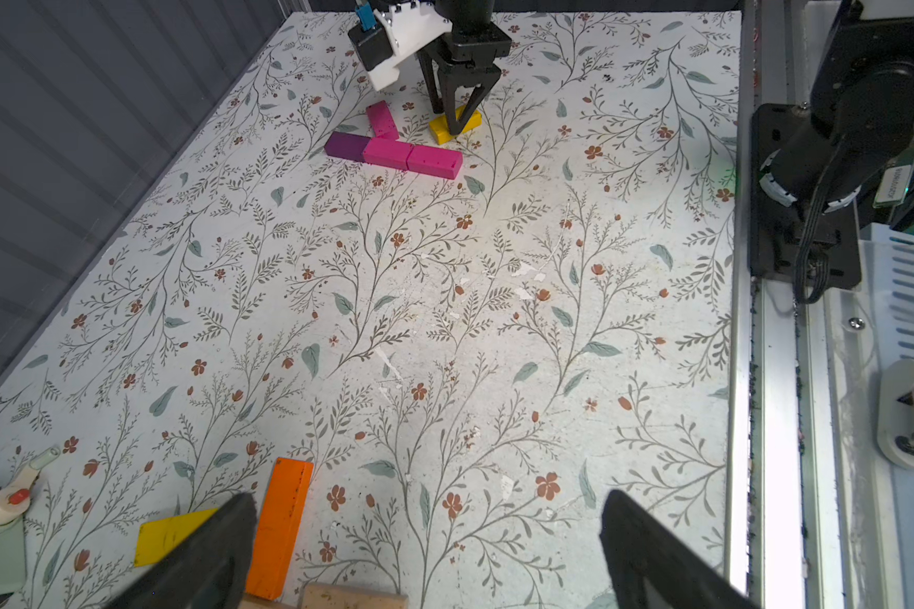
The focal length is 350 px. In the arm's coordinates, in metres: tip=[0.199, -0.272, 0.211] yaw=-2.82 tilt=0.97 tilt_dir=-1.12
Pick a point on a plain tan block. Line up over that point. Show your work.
Plain tan block: at (348, 600)
Going straight down, the gripper lands at: (474, 510)
Offset right in the picture ≈ -0.091 m
Offset up in the picture ≈ -0.052 m
Picture right, in the arm's axes = (cos(yaw), sin(yaw)) = (cos(-2.82), sin(-2.82)) = (-0.949, -0.316)
Picture up, in the arm's axes = (-sin(yaw), cos(yaw)) = (0.316, -0.949)
Move = offset right × picture right + offset up × picture up = -0.091 × (-0.949, -0.316) + (-0.052) × (0.316, -0.949) = (0.070, 0.078) m
Goal = tip + move = (0.199, -0.272) + (0.070, 0.078) = (0.269, -0.194) m
Distance to move = √(0.070² + 0.078²) = 0.105 m
Lined up before moving (within 0.02 m)? 0.105 ≥ 0.02, so no
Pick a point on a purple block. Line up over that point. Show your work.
Purple block: at (344, 146)
Going straight down, the gripper lands at: (474, 510)
Offset right in the picture ≈ -0.134 m
Offset up in the picture ≈ 0.381 m
Picture right, in the arm's axes = (cos(yaw), sin(yaw)) = (cos(-2.82), sin(-2.82)) = (-0.949, -0.316)
Picture up, in the arm's axes = (-sin(yaw), cos(yaw)) = (0.316, -0.949)
Move = offset right × picture right + offset up × picture up = -0.134 × (-0.949, -0.316) + 0.381 × (0.316, -0.949) = (0.248, -0.319) m
Goal = tip + move = (0.199, -0.272) + (0.248, -0.319) = (0.447, -0.591) m
Distance to move = √(0.248² + (-0.319)²) = 0.404 m
Lined up before moving (within 0.02 m)? 0.404 ≥ 0.02, so no
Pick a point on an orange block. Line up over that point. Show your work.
Orange block: at (282, 512)
Going straight down, the gripper lands at: (474, 510)
Offset right in the picture ≈ -0.150 m
Offset up in the picture ≈ 0.000 m
Picture right, in the arm's axes = (cos(yaw), sin(yaw)) = (cos(-2.82), sin(-2.82)) = (-0.949, -0.316)
Picture up, in the arm's axes = (-sin(yaw), cos(yaw)) = (0.316, -0.949)
Move = offset right × picture right + offset up × picture up = -0.150 × (-0.949, -0.316) + 0.000 × (0.316, -0.949) = (0.142, 0.047) m
Goal = tip + move = (0.199, -0.272) + (0.142, 0.047) = (0.341, -0.225) m
Distance to move = √(0.142² + 0.047²) = 0.150 m
Lined up before moving (within 0.02 m)? 0.150 ≥ 0.02, so no
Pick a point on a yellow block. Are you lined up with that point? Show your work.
Yellow block: at (160, 535)
Going straight down, the gripper lands at: (474, 510)
Offset right in the picture ≈ -0.253 m
Offset up in the picture ≈ -0.016 m
Picture right, in the arm's axes = (cos(yaw), sin(yaw)) = (cos(-2.82), sin(-2.82)) = (-0.949, -0.316)
Picture up, in the arm's axes = (-sin(yaw), cos(yaw)) = (0.316, -0.949)
Move = offset right × picture right + offset up × picture up = -0.253 × (-0.949, -0.316) + (-0.016) × (0.316, -0.949) = (0.235, 0.095) m
Goal = tip + move = (0.199, -0.272) + (0.235, 0.095) = (0.434, -0.177) m
Distance to move = √(0.235² + 0.095²) = 0.253 m
Lined up (within 0.02 m)? 0.253 ≥ 0.02, so no
